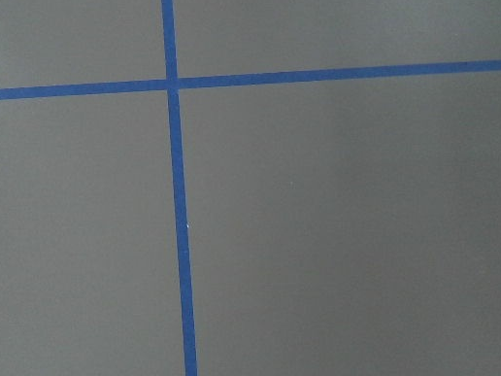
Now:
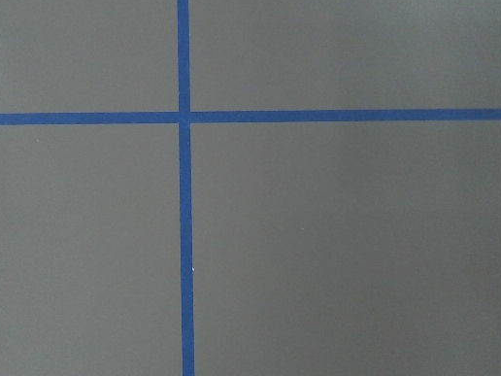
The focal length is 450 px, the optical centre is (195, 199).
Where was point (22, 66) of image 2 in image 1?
[17, 44]
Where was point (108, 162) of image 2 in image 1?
[101, 130]
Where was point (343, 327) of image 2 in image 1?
[337, 278]
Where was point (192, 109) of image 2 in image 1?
[179, 76]
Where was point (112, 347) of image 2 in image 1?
[112, 308]
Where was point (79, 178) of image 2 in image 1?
[74, 146]
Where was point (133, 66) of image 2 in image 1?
[121, 39]
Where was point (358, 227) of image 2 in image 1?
[346, 180]
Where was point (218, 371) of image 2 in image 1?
[218, 326]
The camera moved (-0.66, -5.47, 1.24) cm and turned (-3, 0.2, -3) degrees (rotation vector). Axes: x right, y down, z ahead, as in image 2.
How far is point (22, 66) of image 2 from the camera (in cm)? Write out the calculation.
In image 1: (17, 44)
Lens distortion: small
Corrected for the turn = (17, 44) rotated by (3, -0.2, 3) degrees = (21, 7)
Parallax in y = 7 − 66 = -59 px
Pixels from centre = 7 − 199 = -192 px
Depth = (focal length × move down − pixels from centre × move ahead) ÷ parallax = (450 × (-5.47) − (-192) × 1.24) ÷ (-59) = (-2461.5 − (-238.08)) ÷ (-59) = -2223.42 ÷ (-59) = 37.7 cm
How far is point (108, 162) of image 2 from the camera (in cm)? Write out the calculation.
In image 1: (101, 130)
Lens distortion: small
Corrected for the turn = (101, 130) rotated by (3, -0.2, 3) degrees = (103, 101)
Parallax in y = 101 − 162 = -61 px
Pixels from centre = 101 − 199 = -98 px
Depth = (focal length × move down − pixels from centre × move ahead) ÷ parallax = (450 × (-5.47) − (-98) × 1.24) ÷ (-61) = (-2461.5 − (-121.52)) ÷ (-61) = -2339.98 ÷ (-61) = 38.4 cm
